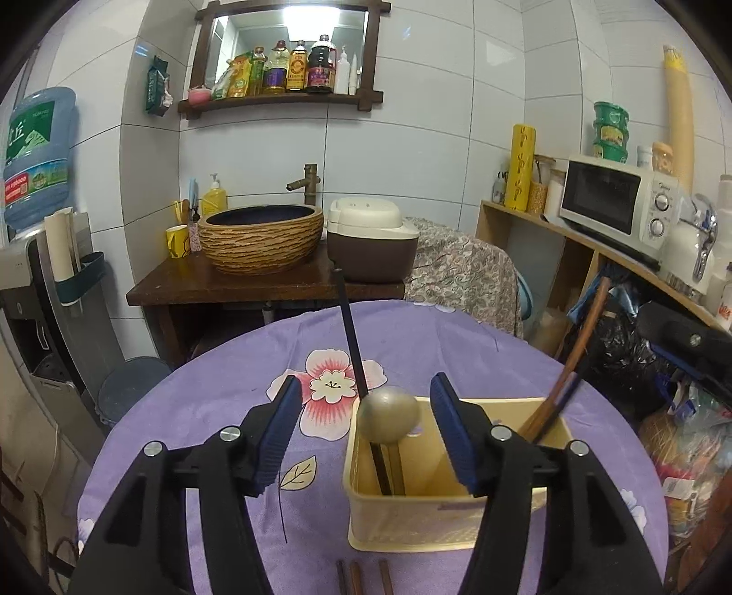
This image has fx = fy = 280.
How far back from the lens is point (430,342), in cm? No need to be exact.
Roughly 47 centimeters
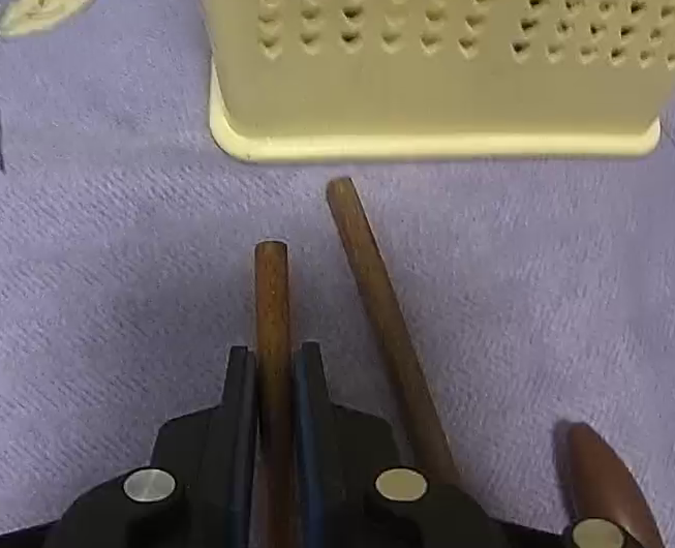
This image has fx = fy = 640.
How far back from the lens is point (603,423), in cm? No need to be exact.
Roughly 14 centimeters
